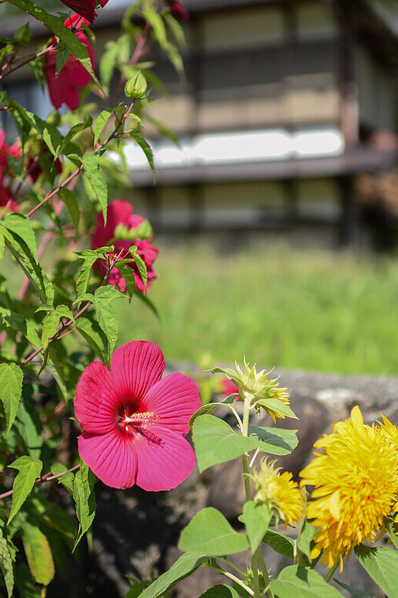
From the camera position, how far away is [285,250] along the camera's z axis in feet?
25.7

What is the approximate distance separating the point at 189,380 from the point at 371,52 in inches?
437

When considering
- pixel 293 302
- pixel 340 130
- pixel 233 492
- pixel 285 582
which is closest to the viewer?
pixel 285 582

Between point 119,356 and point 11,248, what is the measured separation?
21 centimetres

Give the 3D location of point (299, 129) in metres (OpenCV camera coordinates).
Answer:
(1.49, -2.50, 10.00)

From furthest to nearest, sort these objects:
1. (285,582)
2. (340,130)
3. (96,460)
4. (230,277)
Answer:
(340,130) > (230,277) > (96,460) > (285,582)

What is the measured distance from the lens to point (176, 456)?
3.24 feet

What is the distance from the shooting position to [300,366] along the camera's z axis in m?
3.07

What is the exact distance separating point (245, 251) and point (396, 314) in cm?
486

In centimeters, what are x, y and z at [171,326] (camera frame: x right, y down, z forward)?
(-15, 15, 375)

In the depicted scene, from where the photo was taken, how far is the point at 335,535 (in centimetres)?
79

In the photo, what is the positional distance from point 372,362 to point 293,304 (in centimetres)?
160

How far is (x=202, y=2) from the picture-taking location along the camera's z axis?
9.72 meters

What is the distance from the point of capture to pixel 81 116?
5.05 feet

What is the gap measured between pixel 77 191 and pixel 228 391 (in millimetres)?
706

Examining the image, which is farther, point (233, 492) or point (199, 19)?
point (199, 19)

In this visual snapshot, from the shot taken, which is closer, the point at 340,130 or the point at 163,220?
the point at 340,130

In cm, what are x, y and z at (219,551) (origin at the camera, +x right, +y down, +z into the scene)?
(2, 27, 75)

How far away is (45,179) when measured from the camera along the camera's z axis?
54.8 inches

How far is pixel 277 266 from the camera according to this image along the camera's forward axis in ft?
21.4

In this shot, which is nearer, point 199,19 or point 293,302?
point 293,302

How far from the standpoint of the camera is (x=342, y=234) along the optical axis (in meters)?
10.00

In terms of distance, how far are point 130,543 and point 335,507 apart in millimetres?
1042
